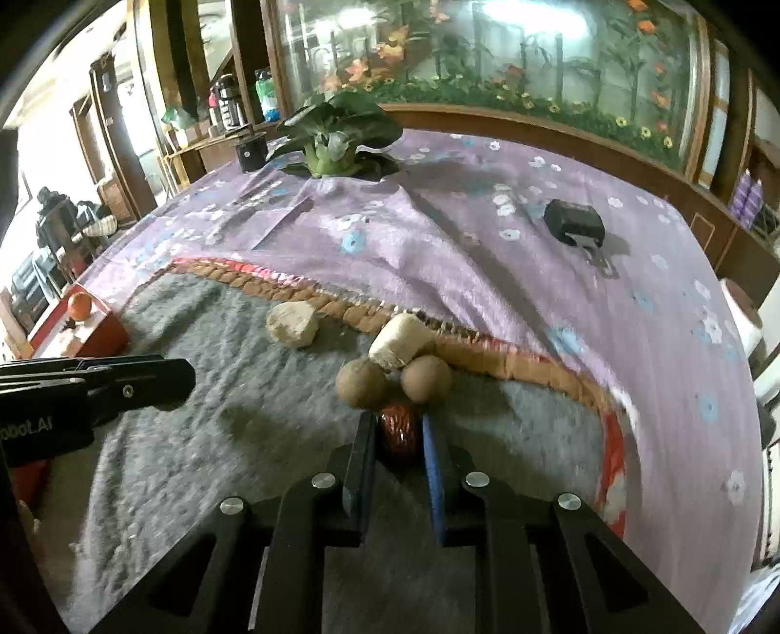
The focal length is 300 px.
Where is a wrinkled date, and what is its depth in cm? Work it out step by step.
Location: (399, 421)
Opposite edges: (397, 405), (403, 461)
Size in pixels = sqrt((403 - 397)^2 + (461 - 405)^2) = 56 px
Real size ≈ 2.2 cm
Depth = focal length * real size / size in pixels = 300 * 2.2 / 56 = 11.8 cm
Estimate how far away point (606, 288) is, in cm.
18.0
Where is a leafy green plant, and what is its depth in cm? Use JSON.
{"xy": [329, 130], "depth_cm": 26.5}
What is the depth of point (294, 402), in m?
0.139
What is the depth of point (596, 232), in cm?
20.0
